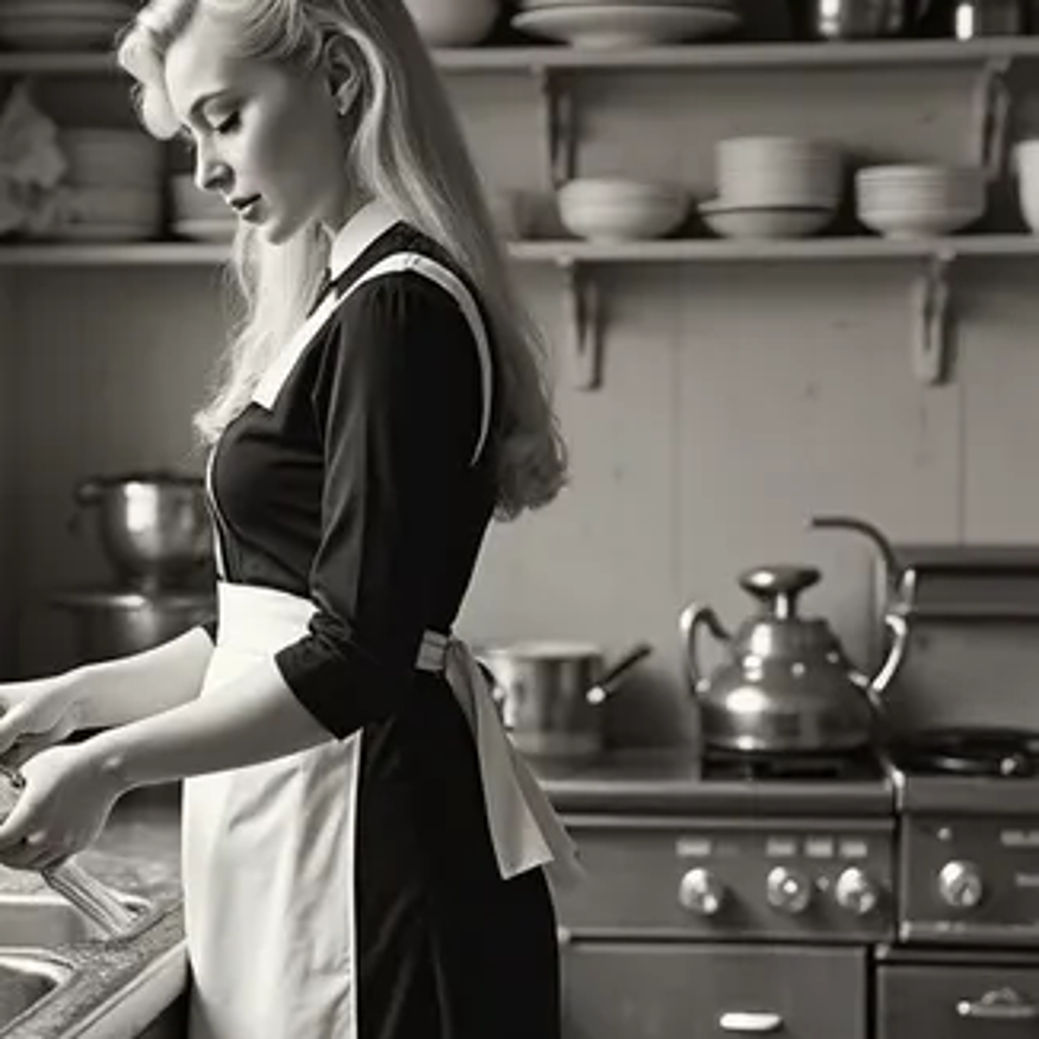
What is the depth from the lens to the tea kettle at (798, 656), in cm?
423.8
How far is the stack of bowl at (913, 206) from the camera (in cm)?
432.0
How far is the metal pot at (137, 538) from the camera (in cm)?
436.7
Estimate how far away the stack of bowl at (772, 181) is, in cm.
434.4
